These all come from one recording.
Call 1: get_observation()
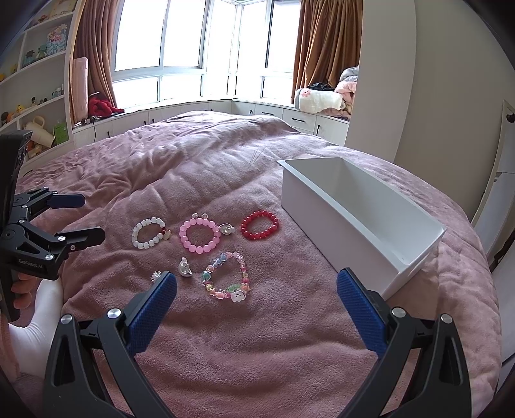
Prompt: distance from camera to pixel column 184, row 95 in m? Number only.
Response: 2.16

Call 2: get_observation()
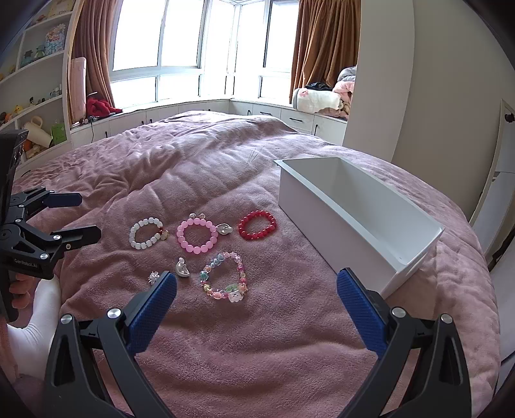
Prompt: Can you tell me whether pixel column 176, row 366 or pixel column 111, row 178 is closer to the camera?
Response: pixel column 176, row 366

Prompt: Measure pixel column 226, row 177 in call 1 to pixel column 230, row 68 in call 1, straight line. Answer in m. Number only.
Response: 2.97

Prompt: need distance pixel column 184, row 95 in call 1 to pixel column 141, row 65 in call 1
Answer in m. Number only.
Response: 0.79

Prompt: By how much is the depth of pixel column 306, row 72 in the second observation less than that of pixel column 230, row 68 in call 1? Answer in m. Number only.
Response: 0.73

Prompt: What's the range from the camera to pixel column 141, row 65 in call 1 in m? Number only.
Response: 1.45

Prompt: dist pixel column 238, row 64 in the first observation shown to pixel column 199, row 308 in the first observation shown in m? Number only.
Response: 3.27

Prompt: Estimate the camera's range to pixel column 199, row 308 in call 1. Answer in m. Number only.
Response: 0.23

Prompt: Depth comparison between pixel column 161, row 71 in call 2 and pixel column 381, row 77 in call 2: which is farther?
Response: pixel column 161, row 71 in call 2

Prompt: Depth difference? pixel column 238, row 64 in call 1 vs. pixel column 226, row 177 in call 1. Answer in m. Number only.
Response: 1.95

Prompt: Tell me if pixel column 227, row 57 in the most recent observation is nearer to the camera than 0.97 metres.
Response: no

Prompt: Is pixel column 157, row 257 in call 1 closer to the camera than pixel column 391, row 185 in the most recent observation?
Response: yes

